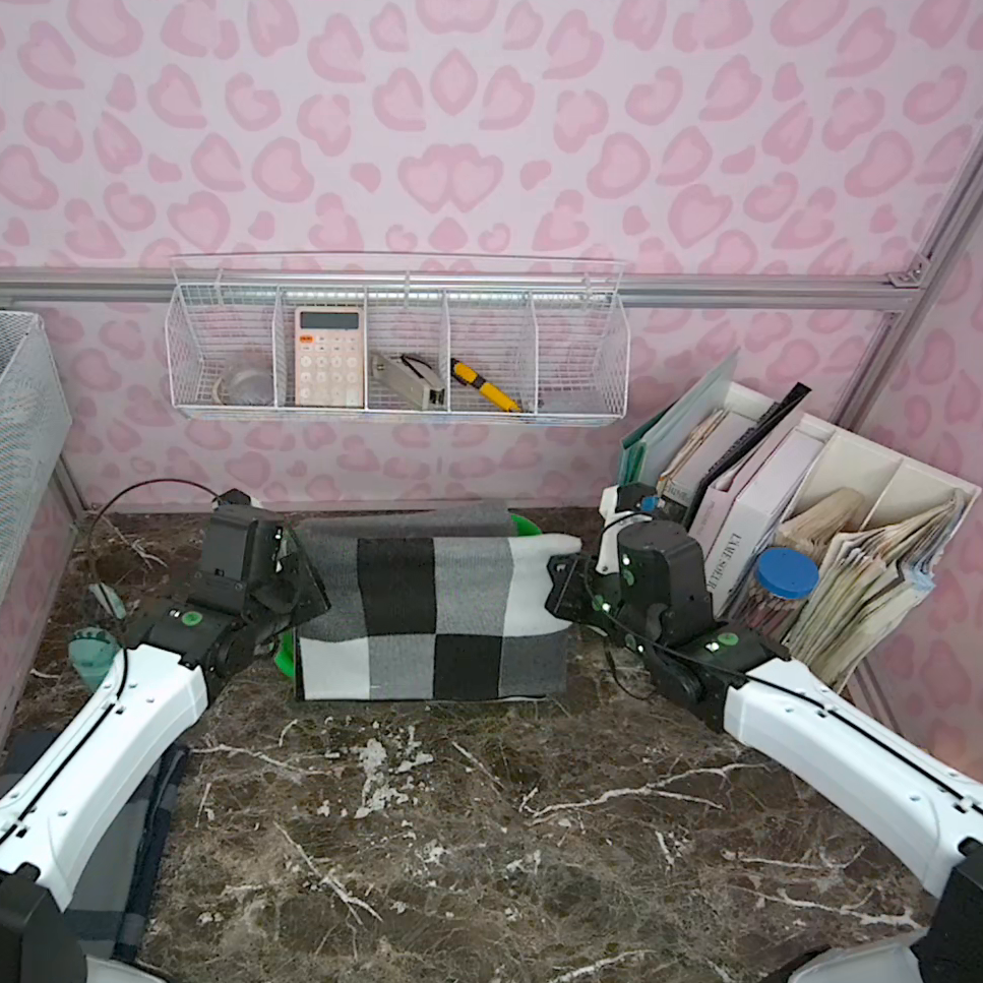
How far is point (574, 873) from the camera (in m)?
0.863
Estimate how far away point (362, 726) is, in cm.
98.4
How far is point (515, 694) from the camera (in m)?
0.902
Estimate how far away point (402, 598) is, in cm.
83.9
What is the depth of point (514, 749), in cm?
96.1
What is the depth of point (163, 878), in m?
0.863
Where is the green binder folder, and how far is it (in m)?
(655, 441), 0.860 m
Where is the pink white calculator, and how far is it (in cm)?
(320, 378), 97.0 cm
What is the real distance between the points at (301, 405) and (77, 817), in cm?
64.2
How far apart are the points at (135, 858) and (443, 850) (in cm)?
34.8
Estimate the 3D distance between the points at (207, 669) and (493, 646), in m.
0.389
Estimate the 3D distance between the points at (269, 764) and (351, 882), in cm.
18.0
